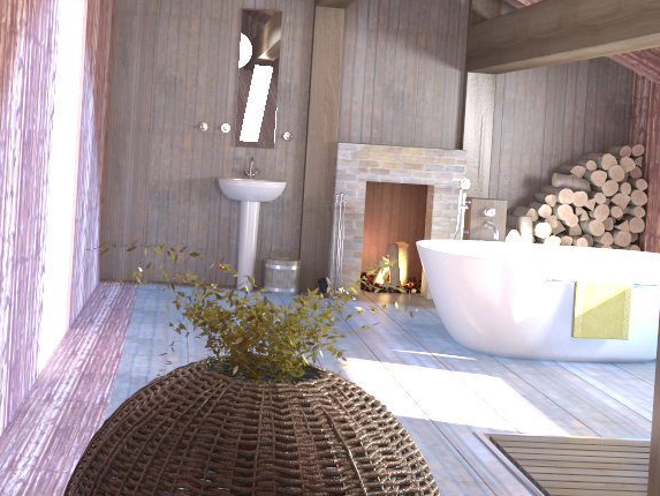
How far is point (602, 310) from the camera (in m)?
6.290
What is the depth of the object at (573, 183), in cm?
869.1
